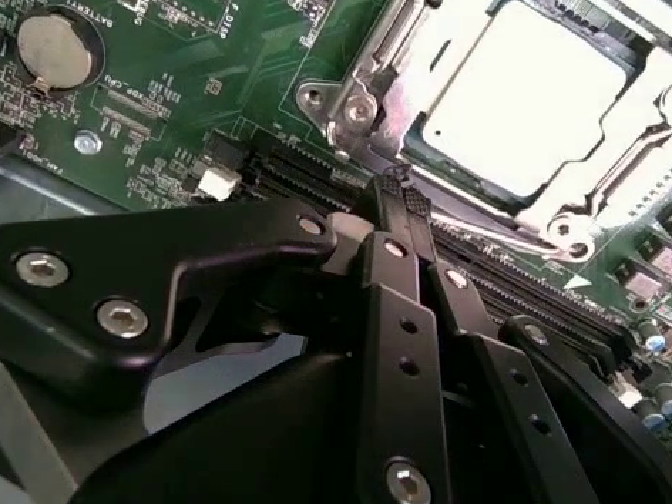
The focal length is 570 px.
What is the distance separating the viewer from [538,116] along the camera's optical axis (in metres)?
0.146

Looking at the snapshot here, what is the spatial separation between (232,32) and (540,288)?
12.1 cm

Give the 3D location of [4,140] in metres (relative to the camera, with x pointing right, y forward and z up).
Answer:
(-0.096, 0.163, 0.032)

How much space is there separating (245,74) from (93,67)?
0.134 ft

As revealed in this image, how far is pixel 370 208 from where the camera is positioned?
0.482 feet

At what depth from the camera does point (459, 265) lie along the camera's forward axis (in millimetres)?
177

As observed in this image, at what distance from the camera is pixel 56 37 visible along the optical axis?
146 millimetres

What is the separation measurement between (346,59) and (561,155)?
64 millimetres

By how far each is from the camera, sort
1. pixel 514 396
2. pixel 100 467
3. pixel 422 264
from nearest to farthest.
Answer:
pixel 100 467 < pixel 514 396 < pixel 422 264

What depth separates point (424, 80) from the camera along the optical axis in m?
0.143

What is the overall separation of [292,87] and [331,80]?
11 mm

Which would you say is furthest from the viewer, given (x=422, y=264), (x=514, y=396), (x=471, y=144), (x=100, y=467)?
(x=471, y=144)

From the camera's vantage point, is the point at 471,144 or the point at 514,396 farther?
the point at 471,144

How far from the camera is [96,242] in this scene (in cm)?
8.3

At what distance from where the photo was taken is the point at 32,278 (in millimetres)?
72

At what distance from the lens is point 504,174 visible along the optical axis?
0.155 m

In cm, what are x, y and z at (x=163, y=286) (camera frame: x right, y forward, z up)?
(-2.5, 8.1, -0.5)

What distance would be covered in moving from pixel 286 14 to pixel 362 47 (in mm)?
21

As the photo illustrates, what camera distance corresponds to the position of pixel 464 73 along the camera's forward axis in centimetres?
14.1

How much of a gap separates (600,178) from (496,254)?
38mm

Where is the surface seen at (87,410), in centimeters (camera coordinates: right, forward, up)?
(-3.1, 7.1, -2.0)

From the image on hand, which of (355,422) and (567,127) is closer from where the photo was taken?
(355,422)
